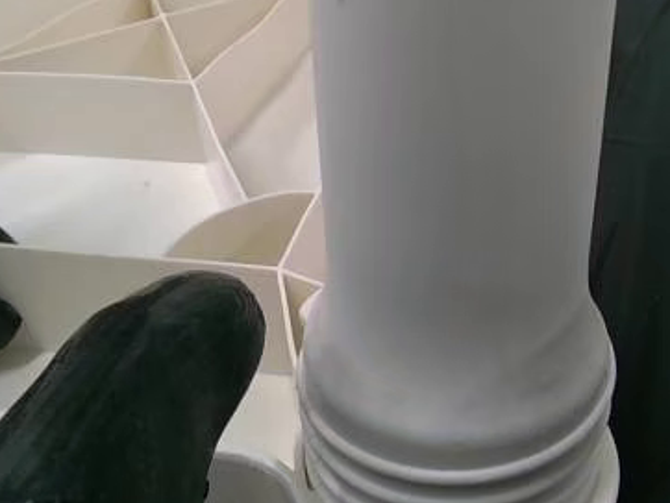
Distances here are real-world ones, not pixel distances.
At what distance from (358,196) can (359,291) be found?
1.4cm

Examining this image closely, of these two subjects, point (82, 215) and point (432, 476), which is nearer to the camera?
point (432, 476)

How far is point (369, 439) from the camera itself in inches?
3.95

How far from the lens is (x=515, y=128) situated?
2.84 inches

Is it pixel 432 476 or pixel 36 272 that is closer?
pixel 432 476

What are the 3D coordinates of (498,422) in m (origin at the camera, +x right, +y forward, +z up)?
(0.021, 0.095, -0.022)

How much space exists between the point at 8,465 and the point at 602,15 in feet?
0.216

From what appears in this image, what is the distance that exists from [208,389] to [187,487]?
0.011 metres

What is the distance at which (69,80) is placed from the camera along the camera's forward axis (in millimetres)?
287

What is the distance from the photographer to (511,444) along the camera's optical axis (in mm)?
96

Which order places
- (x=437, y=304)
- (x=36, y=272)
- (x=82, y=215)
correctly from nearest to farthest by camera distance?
(x=437, y=304), (x=36, y=272), (x=82, y=215)

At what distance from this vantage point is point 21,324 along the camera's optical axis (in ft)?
0.681

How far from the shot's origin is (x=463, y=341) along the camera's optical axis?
0.092 metres

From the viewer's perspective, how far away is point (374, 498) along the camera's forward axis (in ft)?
0.340

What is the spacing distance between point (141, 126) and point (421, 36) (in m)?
0.242

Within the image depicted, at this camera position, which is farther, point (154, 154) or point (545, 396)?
point (154, 154)

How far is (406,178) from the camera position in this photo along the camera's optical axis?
8.0 centimetres

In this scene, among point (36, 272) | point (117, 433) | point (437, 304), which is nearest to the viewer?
point (117, 433)

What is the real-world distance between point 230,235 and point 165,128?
10.8 centimetres

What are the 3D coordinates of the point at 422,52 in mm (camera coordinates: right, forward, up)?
(8, 67, 18)

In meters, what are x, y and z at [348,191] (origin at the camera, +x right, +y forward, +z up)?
(0.002, 0.090, 0.007)

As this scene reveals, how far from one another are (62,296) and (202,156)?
0.105 meters

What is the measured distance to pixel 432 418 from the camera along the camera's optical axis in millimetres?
96
